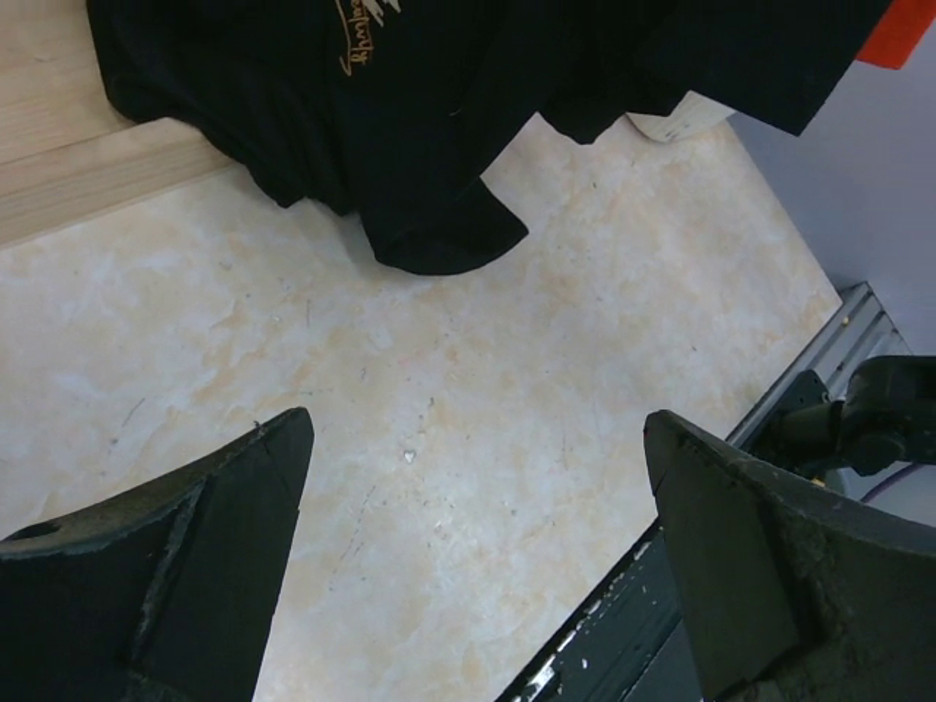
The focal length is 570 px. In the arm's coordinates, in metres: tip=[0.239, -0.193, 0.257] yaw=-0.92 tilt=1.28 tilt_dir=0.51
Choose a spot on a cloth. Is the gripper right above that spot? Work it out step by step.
Cloth: pixel (375, 108)
Spot straight below the gripper: (318, 515)
Offset right in the picture ≈ -0.008 m, after correcting for the viewing angle (in raw pixels, the point is right of the landing spot)
Offset up in the picture ≈ 0.236 m
Picture right, in the arm's axes = (cos(yaw), sin(yaw)) = (cos(-0.92), sin(-0.92)) = (0.606, -0.796)
Picture up, in the arm's axes = (-sin(yaw), cos(yaw)) = (0.796, 0.606)
Move = offset right · picture right + offset up · picture up = -0.008 · (0.606, -0.796) + 0.236 · (0.796, 0.606) = (0.183, 0.149) m
Goal = tip + move = (0.239, -0.193) + (0.183, 0.149) = (0.422, -0.044) m
Distance to move = √(0.183² + 0.149²) = 0.236 m
Lined up (within 0.02 m)? 0.236 ≥ 0.02, so no
